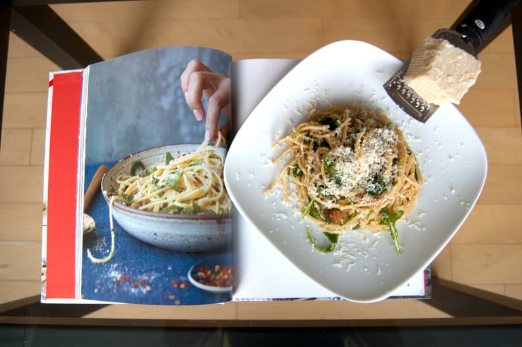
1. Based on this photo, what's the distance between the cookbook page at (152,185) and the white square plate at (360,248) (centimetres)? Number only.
22.9
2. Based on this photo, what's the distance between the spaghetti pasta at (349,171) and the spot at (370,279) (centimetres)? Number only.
11.5
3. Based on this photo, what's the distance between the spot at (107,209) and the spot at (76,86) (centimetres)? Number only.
13.9
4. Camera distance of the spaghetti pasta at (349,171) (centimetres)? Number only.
46.1
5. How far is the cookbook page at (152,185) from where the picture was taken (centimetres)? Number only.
46.9
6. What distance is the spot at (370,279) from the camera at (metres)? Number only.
0.471
